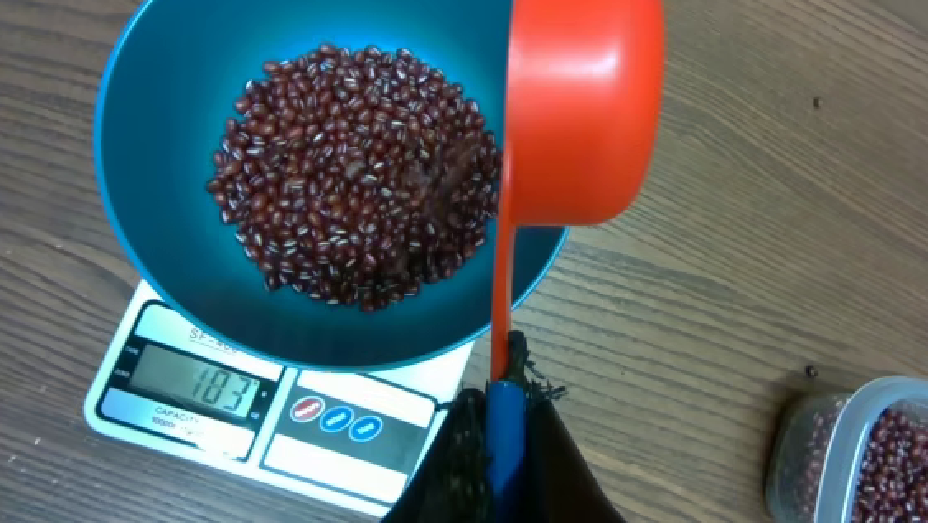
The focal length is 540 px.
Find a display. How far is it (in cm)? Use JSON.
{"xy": [172, 375], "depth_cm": 23.7}
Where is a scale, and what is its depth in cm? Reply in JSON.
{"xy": [318, 433], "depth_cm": 24.9}
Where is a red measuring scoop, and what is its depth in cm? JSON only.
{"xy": [585, 50], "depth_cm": 9.1}
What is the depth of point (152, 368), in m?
0.24
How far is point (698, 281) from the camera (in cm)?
32.6
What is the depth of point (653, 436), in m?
0.30
